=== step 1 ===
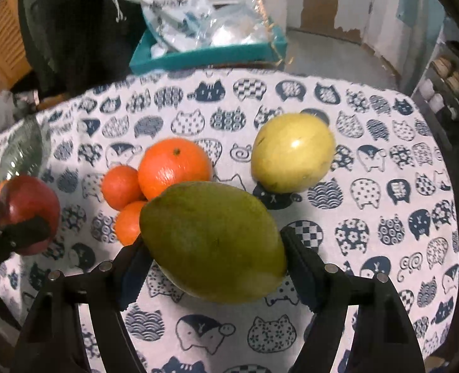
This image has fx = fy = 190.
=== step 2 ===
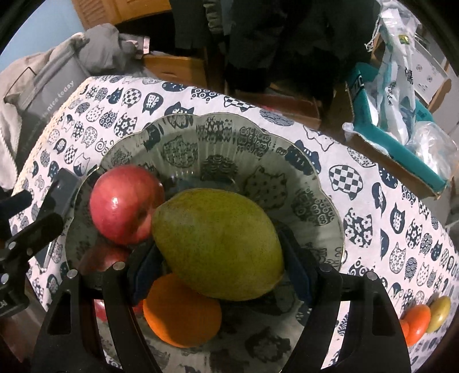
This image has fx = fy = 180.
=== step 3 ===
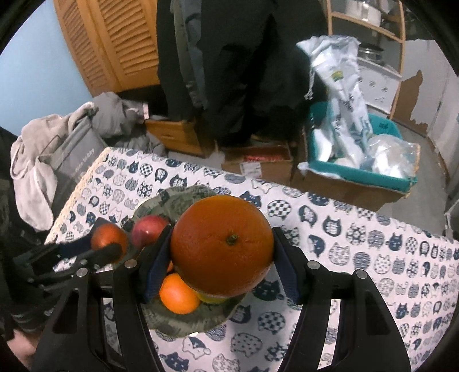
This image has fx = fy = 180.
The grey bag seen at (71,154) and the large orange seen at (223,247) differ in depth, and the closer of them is the large orange.
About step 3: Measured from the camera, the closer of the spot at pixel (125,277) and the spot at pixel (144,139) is the spot at pixel (125,277).
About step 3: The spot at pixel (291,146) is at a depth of 0.65 m.
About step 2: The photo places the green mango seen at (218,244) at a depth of 0.08 m.
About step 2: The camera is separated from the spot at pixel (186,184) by 0.18 m.
